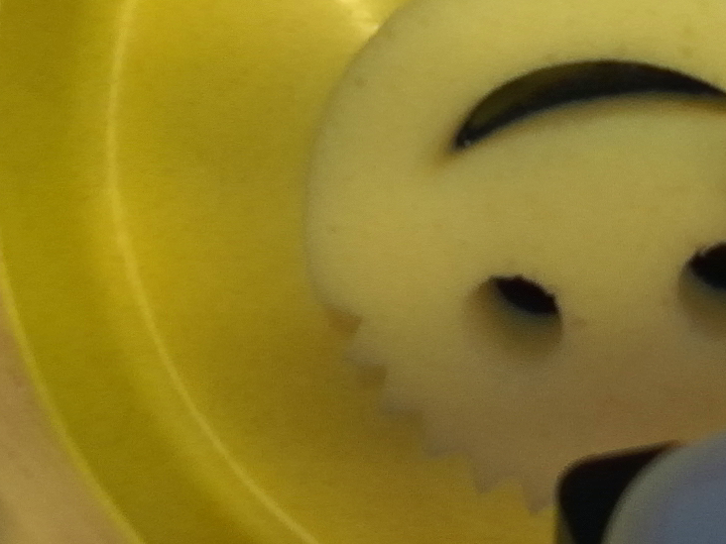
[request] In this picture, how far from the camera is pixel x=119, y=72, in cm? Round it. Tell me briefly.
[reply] The camera sees pixel x=119, y=72 at a depth of 22 centimeters.
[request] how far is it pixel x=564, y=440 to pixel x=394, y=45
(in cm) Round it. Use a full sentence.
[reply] In the real scene, pixel x=564, y=440 and pixel x=394, y=45 are separated by 8 centimeters, point to point.
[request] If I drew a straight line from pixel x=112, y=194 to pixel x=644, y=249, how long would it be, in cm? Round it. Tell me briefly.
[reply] Pixel x=112, y=194 and pixel x=644, y=249 sit about 12 centimeters from each other.
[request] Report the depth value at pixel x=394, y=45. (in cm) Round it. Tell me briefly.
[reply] The image puts pixel x=394, y=45 at a depth of 16 centimeters.
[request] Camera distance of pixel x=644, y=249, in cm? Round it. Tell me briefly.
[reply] Pixel x=644, y=249 lies at roughly 16 centimeters from the camera.
